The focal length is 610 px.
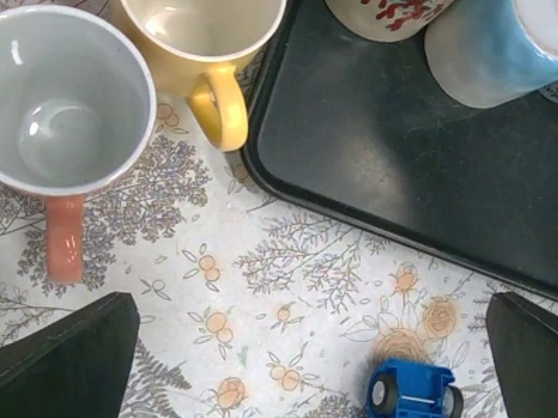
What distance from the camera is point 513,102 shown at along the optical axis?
17.79 inches

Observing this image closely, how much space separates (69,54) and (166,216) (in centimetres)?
11.1

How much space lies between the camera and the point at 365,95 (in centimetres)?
41.6

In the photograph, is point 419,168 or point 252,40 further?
point 419,168

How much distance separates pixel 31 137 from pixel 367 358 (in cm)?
24.6

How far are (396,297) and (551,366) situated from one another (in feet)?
1.011

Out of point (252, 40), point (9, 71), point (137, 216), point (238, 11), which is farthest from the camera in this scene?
point (137, 216)

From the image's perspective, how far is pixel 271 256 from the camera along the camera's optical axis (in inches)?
15.23

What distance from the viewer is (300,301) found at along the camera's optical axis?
0.390m

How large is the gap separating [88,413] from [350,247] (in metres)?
0.297

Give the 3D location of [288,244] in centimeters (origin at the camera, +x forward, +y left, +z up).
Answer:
(39.1, -0.7, -2.3)

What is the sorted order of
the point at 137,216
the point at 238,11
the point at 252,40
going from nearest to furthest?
the point at 252,40
the point at 238,11
the point at 137,216

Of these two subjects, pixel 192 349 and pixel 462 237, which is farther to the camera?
pixel 462 237

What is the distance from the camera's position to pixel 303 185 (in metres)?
0.395

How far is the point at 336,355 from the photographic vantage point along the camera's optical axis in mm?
393

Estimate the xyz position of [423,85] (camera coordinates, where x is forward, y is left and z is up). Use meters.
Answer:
(0.430, -0.104, 0.089)

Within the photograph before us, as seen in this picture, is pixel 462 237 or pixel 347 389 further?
pixel 462 237

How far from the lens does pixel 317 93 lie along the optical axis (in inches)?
15.96

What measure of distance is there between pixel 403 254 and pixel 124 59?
0.229 meters

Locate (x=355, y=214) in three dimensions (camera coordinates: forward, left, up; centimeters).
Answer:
(40.1, -5.2, -0.4)

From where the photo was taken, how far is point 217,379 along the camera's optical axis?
37.0 centimetres

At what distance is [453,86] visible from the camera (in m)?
0.423
